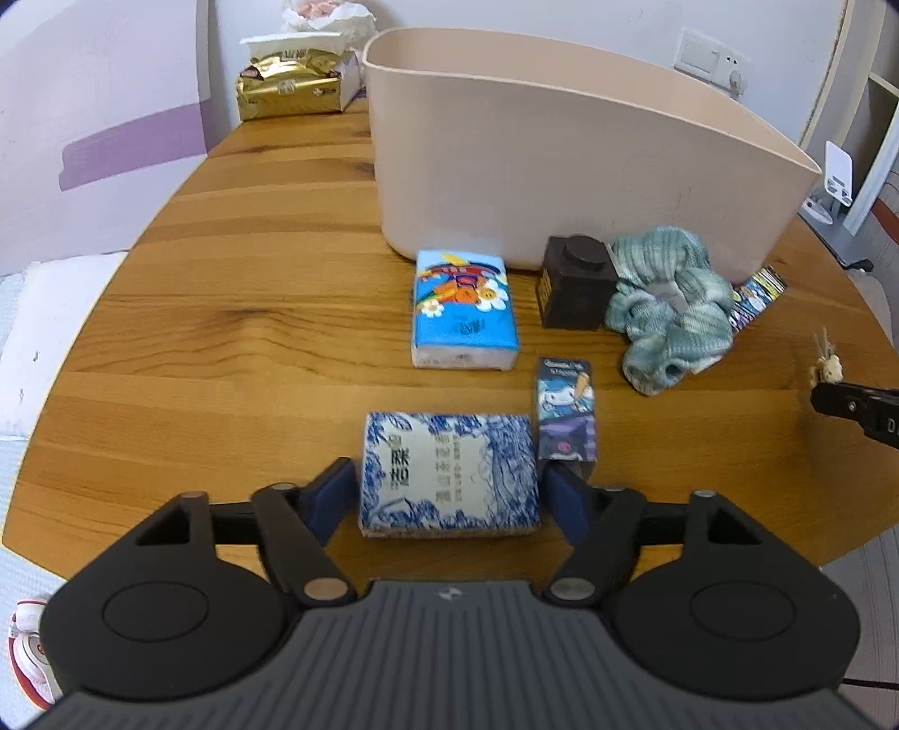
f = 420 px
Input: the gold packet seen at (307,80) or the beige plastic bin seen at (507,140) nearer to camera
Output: beige plastic bin
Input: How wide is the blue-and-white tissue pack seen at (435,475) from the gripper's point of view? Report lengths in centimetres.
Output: 6.0
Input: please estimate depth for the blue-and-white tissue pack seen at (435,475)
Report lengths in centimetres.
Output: 14.0
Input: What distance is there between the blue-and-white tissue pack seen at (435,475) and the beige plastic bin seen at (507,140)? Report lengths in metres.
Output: 0.140
